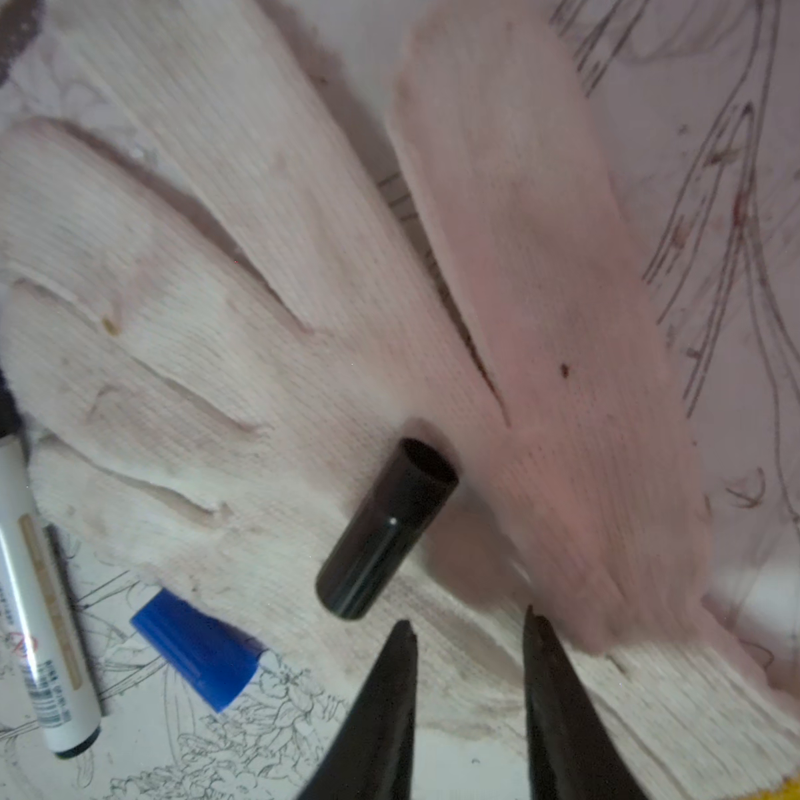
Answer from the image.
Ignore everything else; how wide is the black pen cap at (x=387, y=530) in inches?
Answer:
~0.5 inches
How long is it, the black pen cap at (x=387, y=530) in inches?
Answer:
~1.5 inches
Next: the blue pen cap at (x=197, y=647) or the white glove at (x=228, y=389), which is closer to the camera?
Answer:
the white glove
